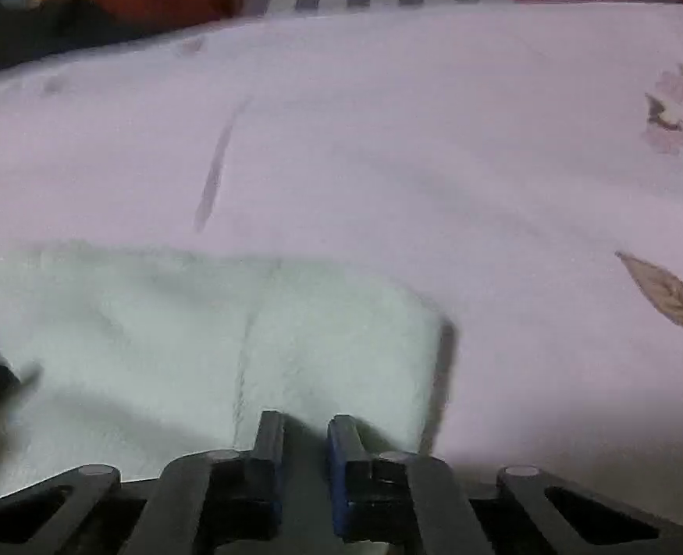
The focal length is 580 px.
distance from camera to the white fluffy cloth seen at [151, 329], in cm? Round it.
16 centimetres
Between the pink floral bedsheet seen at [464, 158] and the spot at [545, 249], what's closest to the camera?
The spot at [545, 249]
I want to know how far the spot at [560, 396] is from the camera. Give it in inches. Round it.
7 inches
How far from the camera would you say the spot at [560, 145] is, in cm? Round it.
24 centimetres
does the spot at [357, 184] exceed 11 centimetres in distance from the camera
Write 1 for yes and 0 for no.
1
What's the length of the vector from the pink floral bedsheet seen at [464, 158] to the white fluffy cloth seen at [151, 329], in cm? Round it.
15 centimetres
